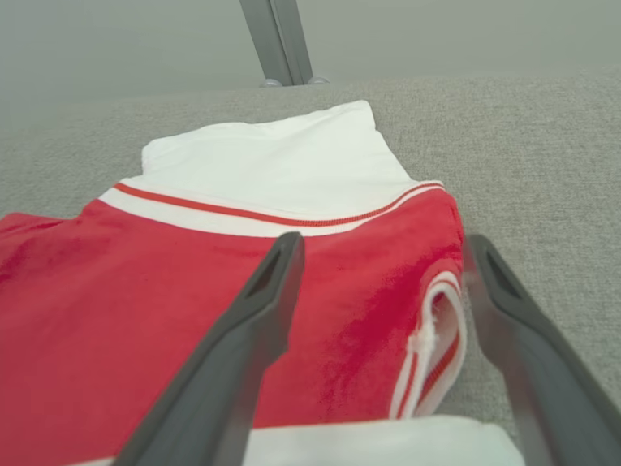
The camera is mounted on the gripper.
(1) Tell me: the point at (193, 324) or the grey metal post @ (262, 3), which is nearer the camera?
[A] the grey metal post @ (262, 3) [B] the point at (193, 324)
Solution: [B] the point at (193, 324)
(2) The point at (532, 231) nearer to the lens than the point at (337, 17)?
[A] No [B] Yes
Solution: [B] Yes
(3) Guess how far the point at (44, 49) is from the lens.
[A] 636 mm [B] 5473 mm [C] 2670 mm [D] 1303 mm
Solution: [A] 636 mm
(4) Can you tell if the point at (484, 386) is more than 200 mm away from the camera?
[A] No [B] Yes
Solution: [A] No
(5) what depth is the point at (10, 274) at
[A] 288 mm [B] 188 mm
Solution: [B] 188 mm
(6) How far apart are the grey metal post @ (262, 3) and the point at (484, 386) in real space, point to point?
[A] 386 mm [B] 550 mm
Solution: [B] 550 mm
